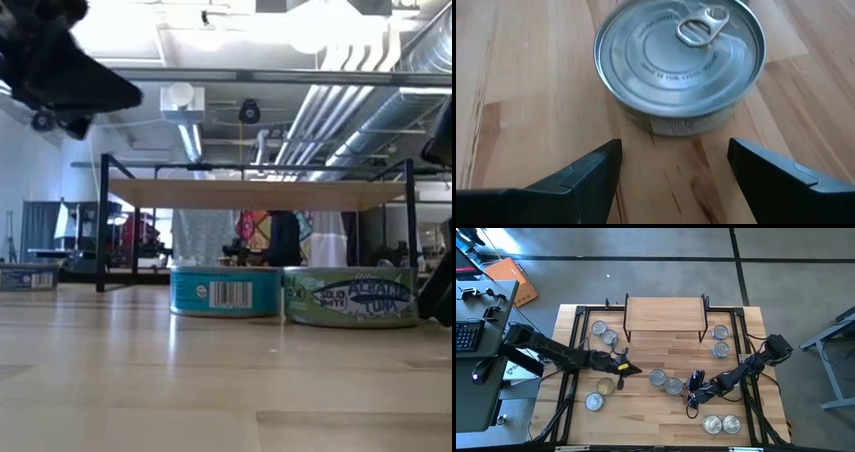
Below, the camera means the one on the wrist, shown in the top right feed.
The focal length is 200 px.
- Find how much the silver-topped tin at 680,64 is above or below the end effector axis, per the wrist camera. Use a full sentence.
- In the wrist camera image, the vertical offset of the silver-topped tin at 680,64 from the gripper's pointing line is 4.5 cm up.
